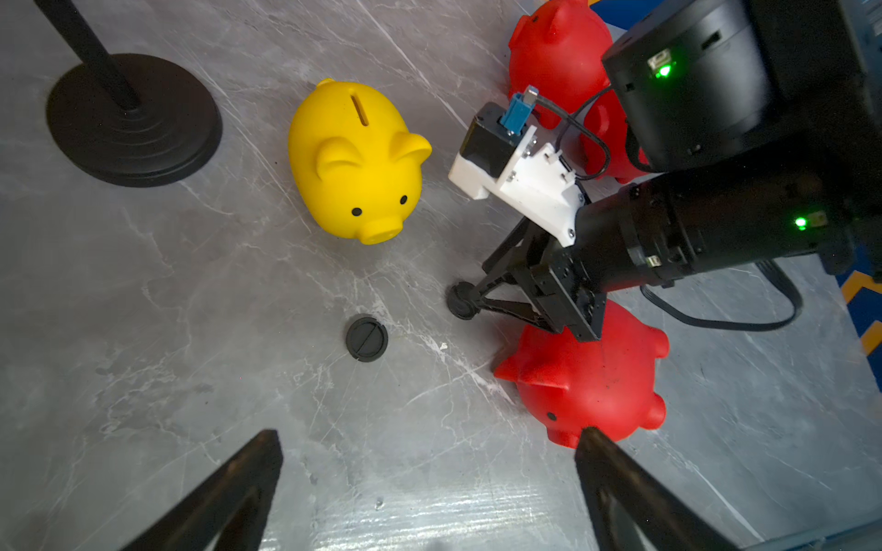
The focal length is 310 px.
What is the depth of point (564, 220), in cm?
19.3
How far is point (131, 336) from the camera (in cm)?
22.5
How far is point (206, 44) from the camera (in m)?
0.303
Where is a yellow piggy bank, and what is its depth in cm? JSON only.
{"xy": [357, 162], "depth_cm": 20.1}
